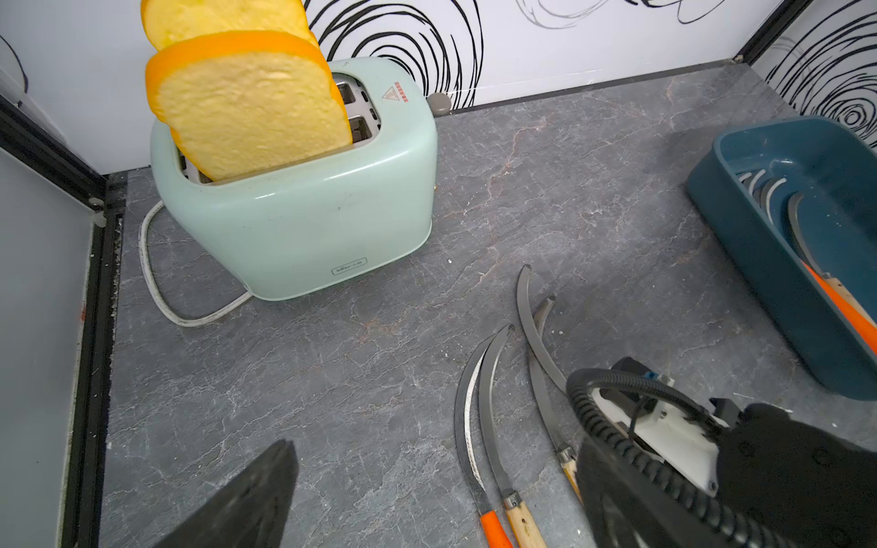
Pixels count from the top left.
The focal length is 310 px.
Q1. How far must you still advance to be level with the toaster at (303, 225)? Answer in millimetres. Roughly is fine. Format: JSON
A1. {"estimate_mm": 181}

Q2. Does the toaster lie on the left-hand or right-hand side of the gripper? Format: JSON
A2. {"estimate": "left"}

